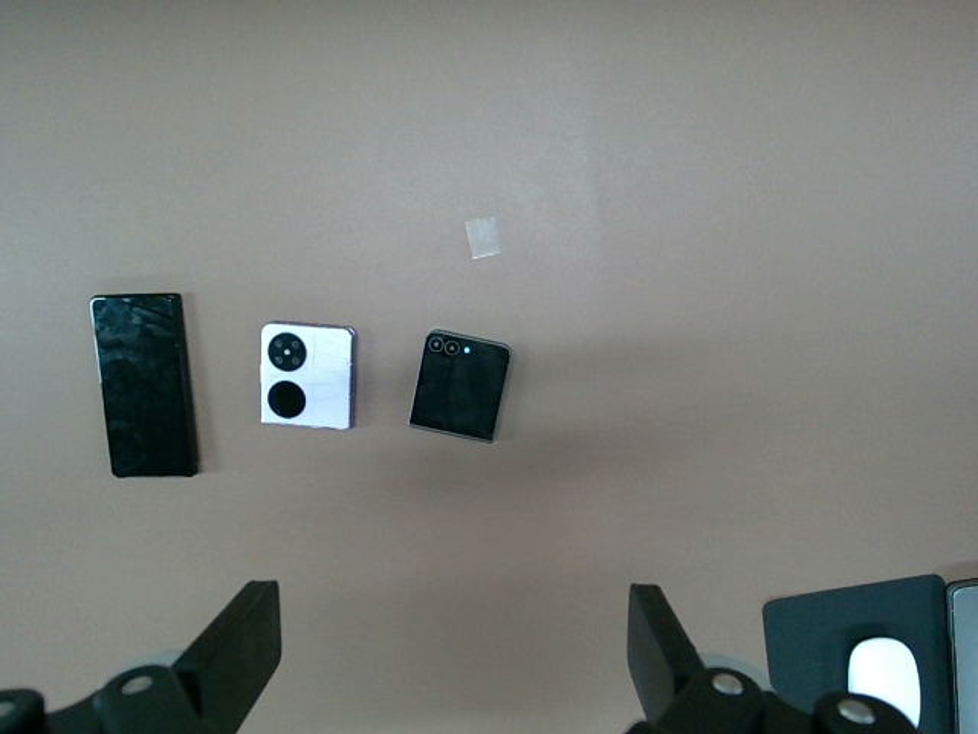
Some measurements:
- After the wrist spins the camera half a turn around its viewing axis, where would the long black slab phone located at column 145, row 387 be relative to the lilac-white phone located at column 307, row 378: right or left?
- Right
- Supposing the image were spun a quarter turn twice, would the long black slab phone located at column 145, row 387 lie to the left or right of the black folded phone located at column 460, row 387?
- Right
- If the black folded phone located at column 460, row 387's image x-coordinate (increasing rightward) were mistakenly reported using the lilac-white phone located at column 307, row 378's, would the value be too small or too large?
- Too small
